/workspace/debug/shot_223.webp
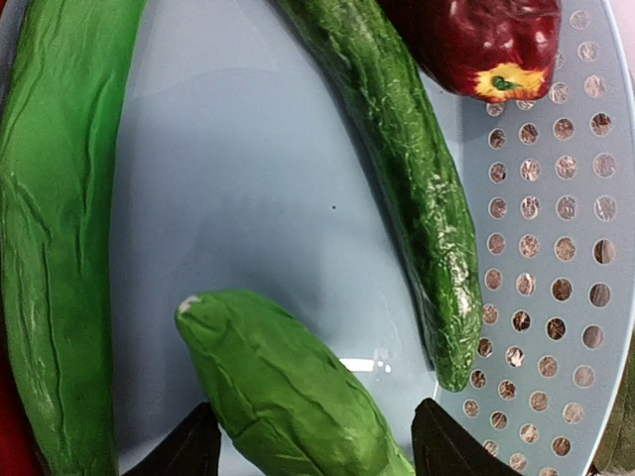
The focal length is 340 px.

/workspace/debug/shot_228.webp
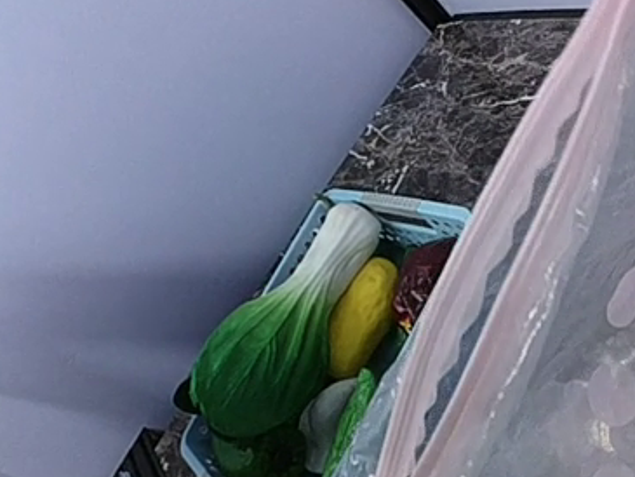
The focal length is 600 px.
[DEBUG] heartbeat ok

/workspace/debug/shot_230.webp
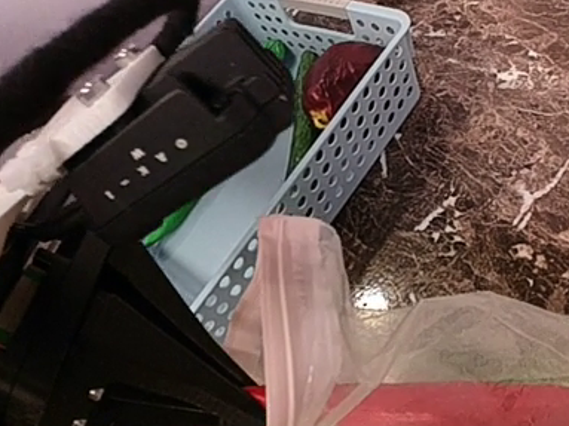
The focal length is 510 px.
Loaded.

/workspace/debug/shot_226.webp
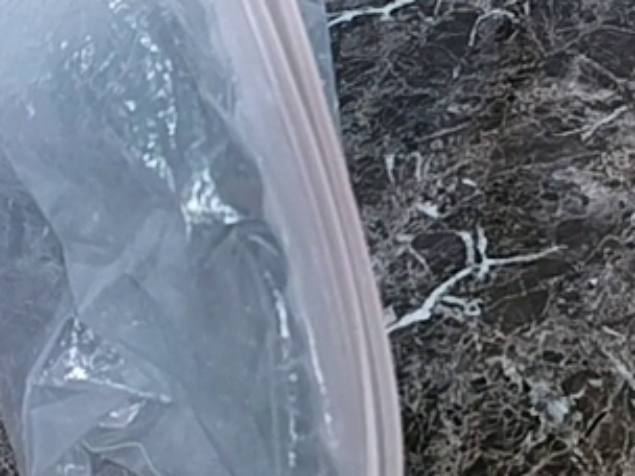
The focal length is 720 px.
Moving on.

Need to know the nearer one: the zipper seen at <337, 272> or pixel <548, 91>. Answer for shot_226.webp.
The zipper seen at <337, 272>

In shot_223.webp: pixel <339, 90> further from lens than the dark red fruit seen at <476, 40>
Yes

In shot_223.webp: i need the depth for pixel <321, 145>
11.0 cm

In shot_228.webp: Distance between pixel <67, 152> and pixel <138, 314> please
22.4 cm

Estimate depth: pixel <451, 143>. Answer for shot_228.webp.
62.7 cm

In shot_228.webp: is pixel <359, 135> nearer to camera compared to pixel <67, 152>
No

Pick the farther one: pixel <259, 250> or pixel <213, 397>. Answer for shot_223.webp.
Pixel <259, 250>

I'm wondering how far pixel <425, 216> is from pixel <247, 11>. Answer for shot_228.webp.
40.5 cm

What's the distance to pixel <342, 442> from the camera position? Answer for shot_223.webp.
6.5 cm

